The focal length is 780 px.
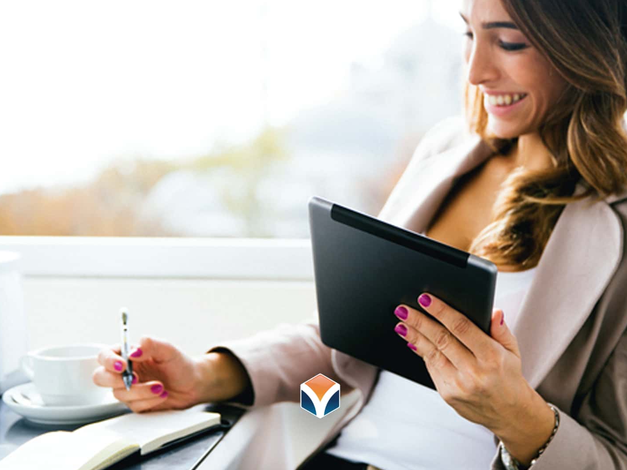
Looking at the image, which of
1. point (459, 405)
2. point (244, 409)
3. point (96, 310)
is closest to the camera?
point (459, 405)

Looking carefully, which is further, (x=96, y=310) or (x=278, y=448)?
(x=96, y=310)

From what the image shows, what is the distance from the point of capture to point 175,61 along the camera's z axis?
1894 mm

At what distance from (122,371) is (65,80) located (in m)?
1.09

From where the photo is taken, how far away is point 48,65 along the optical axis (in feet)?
6.32

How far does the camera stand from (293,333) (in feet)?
4.28

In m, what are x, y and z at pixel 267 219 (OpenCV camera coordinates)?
(-0.11, -0.04, 1.93)

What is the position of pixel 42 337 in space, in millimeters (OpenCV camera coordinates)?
(-627, 237, 1811)

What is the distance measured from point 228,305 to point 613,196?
0.93 m

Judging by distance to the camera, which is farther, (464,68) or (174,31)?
(174,31)

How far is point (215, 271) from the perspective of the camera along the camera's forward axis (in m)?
1.78

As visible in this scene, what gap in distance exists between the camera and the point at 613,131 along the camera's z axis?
1.11 metres

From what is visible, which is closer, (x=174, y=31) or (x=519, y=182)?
(x=519, y=182)

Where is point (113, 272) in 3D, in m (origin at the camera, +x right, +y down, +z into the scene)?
(-0.46, 0.09, 1.80)

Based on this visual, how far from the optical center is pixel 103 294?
1789 mm

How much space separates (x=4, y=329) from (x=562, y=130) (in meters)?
0.91

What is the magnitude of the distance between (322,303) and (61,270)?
94 cm

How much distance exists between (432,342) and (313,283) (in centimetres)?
87

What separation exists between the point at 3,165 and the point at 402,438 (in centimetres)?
134

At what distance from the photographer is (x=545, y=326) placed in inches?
41.9

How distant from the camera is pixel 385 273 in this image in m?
0.89

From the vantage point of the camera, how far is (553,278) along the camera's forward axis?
1.08 metres

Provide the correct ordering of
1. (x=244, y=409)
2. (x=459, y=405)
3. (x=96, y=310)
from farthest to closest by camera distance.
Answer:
(x=96, y=310)
(x=244, y=409)
(x=459, y=405)
